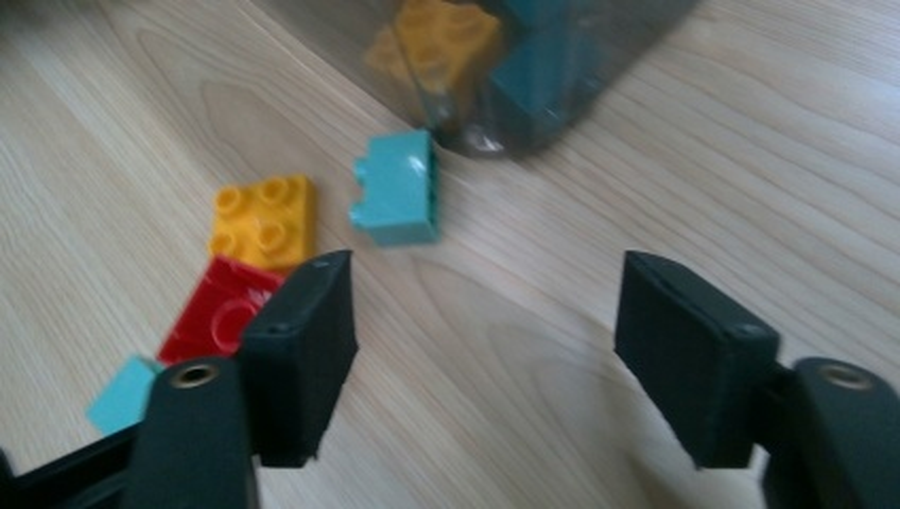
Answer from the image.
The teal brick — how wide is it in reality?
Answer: Around 0.9in
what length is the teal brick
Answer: Around 1.3in
